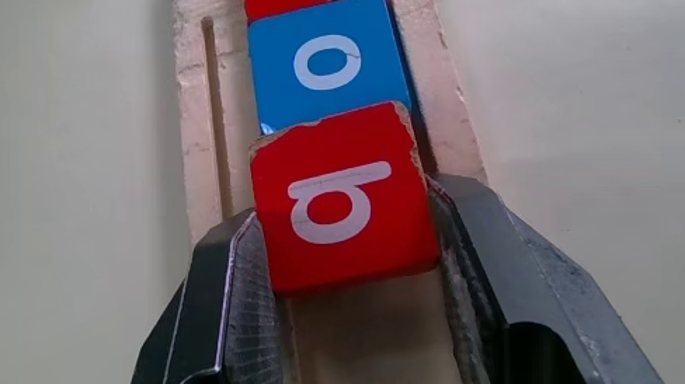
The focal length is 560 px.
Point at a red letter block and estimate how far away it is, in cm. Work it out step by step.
Pixel: (337, 181)
Edges: (259, 216), (424, 182)
Span in the image = sqrt((424 - 259)^2 + (216 - 182)^2) = 168 px
True span: about 2.9 cm
Distance = focal length * true span / span in the image = 560 * 2.9 / 168 = 9.7 cm
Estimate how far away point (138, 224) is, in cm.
12.0
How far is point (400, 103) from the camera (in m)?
0.10
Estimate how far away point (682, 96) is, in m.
0.11
